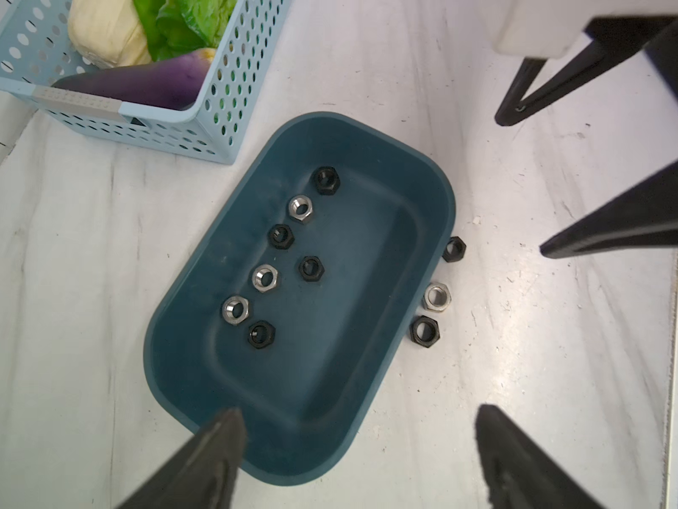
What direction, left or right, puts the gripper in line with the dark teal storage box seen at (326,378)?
left
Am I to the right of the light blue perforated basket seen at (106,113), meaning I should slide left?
yes
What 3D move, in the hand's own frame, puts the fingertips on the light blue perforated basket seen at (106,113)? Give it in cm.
left 19.2 centimeters, up 8.0 centimeters, forward 18.9 centimeters
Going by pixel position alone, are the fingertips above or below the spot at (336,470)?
above
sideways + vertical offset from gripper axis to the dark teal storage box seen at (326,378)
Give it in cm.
left 1.7 centimeters, down 11.3 centimeters
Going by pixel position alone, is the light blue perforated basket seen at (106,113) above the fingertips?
yes
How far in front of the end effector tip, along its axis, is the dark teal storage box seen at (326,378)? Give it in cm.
11.2 centimeters
